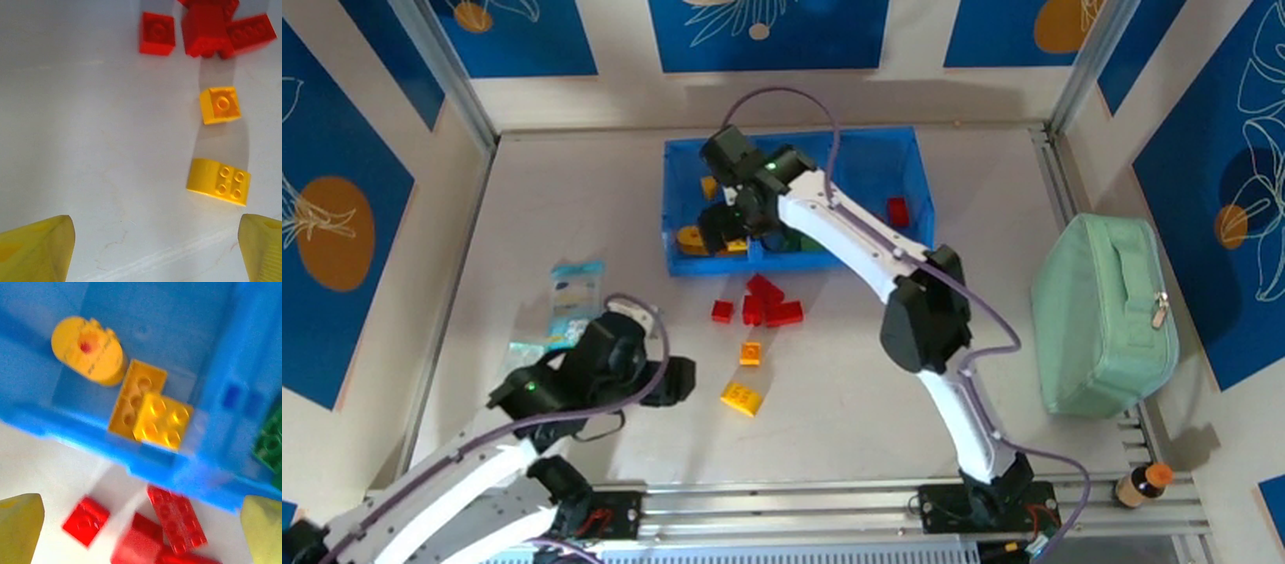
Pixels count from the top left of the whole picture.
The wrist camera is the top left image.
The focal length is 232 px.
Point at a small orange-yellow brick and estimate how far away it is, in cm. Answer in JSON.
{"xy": [220, 105], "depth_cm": 22.0}
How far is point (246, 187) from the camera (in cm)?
21.9
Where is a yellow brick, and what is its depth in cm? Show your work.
Position in the image: (219, 182)
Opposite edges: (190, 172), (249, 189)
Apparent span = sqrt((249 - 190)^2 + (189 - 172)^2) = 61 px
Real span: about 5.8 cm
Depth = focal length * real span / apparent span = 232 * 5.8 / 61 = 22.1 cm
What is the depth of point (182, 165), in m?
0.222
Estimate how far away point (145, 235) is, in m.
0.202
